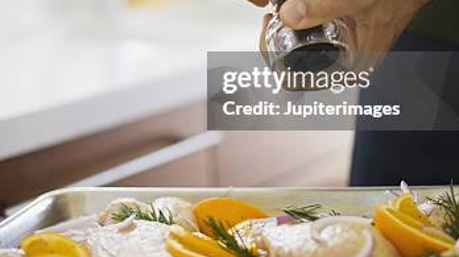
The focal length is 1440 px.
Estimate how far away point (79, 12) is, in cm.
279.7
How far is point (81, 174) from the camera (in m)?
1.879
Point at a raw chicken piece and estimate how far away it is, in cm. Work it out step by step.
Position in the image: (322, 243)
Endpoints: (235, 229), (396, 251)
Size in the image = sqrt((396 - 235)**2 + (251 - 229)**2) = 162 px
True size ~ 11.8 cm
Distance = focal length * true size / size in the image = 1440 * 11.8 / 162 = 104.9 cm
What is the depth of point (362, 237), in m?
1.044
